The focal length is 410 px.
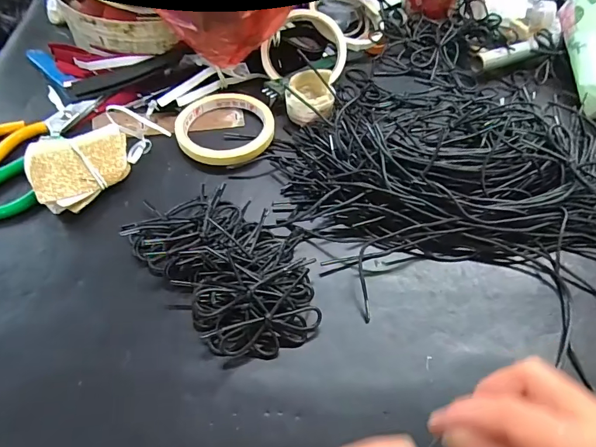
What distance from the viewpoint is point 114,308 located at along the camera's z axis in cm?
30.5

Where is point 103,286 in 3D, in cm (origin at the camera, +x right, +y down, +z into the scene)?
(-14.9, 4.8, 31.4)

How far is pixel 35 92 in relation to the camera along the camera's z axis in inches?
17.06

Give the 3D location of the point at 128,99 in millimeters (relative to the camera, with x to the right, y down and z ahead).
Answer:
(-174, -127, 422)

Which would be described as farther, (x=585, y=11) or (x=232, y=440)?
(x=585, y=11)

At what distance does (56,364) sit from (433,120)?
393 millimetres

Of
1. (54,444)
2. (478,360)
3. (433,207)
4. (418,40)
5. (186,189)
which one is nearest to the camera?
(54,444)

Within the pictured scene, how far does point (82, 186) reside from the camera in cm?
34.4

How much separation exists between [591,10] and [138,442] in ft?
1.905

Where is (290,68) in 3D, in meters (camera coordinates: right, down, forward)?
(-0.008, -0.178, 0.468)

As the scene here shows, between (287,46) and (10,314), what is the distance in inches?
14.63

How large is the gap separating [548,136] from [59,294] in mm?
427

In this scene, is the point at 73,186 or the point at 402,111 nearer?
the point at 73,186

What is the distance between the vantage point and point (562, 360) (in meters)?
0.288

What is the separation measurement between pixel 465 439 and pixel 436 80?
38.8cm

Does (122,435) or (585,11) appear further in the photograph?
(585,11)

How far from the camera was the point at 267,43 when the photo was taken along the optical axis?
0.437m

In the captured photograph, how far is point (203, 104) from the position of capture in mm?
416

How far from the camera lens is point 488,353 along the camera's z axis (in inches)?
11.53

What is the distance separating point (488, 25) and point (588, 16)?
99 millimetres

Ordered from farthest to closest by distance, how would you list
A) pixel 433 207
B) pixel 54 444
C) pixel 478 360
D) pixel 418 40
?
pixel 418 40, pixel 433 207, pixel 478 360, pixel 54 444

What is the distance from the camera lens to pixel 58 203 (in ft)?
1.086

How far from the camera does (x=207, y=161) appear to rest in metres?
0.381
